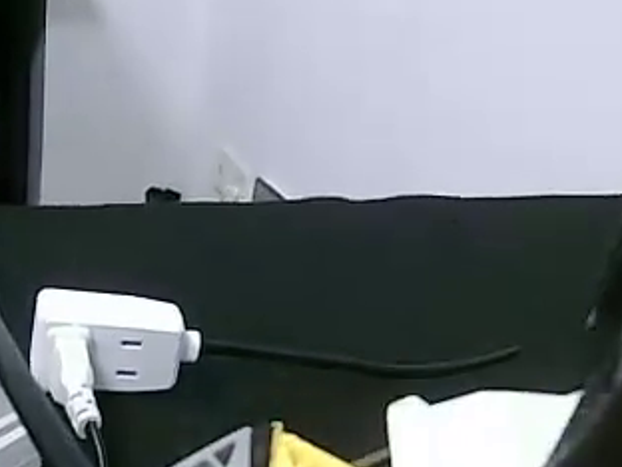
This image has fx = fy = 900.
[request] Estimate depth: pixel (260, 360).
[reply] It's about 0.334 m away.
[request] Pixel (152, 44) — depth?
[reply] 1.951 m, roughly.
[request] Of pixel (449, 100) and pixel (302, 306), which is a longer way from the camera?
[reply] Pixel (449, 100) is the more distant one.
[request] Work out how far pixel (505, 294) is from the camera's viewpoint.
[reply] 0.420 m from the camera.
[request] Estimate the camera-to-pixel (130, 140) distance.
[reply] Depth: 2.032 m.
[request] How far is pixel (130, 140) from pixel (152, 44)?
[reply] Roughly 0.219 m.
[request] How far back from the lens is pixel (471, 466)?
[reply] It's 0.122 m away.
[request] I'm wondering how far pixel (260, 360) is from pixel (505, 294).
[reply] My estimate is 0.141 m.
